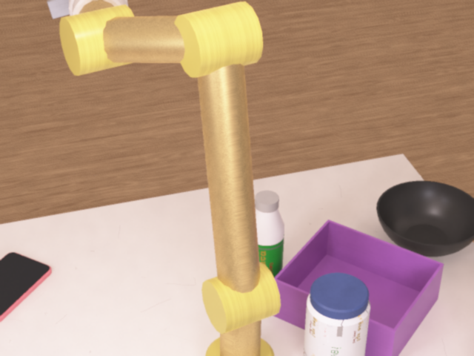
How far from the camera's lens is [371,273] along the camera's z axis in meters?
1.323

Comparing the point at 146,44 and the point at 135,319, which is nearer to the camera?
the point at 146,44

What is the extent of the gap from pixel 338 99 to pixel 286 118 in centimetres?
22.2

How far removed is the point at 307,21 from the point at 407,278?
8.688ft

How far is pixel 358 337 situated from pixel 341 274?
0.075 meters

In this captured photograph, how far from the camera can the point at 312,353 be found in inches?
44.71

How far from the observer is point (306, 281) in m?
1.308

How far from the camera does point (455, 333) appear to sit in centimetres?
123.6

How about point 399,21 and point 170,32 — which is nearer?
point 170,32

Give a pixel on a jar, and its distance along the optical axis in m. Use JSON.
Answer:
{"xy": [337, 317], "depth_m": 1.088}

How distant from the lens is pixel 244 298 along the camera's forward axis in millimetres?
1071

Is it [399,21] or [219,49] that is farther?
[399,21]

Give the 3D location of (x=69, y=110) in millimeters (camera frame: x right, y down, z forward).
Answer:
(-562, -225, 3285)

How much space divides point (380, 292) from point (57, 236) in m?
0.458

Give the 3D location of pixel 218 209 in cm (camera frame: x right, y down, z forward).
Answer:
(-2.0, 3.3, 103.2)

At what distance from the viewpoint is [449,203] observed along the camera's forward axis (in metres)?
1.411

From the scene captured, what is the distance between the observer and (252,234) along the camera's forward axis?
105.0cm

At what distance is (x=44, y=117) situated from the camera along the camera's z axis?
3249 mm
